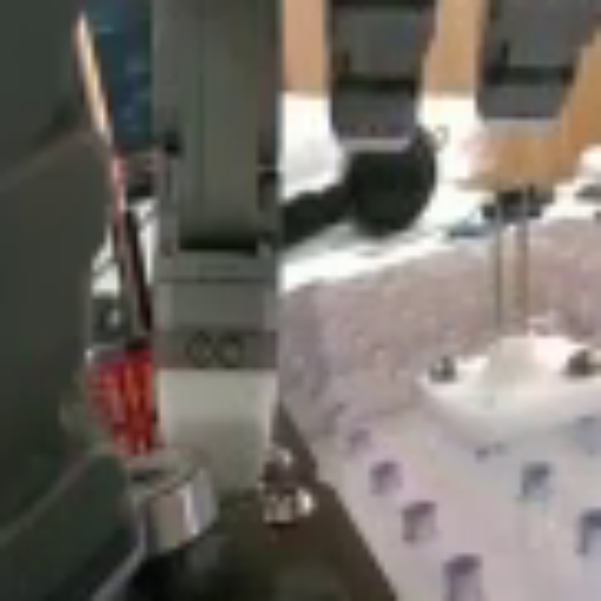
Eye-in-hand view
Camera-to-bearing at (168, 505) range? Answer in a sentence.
It's 139 millimetres away.

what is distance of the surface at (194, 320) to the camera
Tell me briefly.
Looks like 144 millimetres.

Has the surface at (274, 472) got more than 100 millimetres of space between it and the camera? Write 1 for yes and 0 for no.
1

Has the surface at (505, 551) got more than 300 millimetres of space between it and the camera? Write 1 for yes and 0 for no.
0

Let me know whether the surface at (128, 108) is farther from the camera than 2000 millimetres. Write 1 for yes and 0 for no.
0

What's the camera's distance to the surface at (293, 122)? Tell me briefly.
1136 millimetres or so.

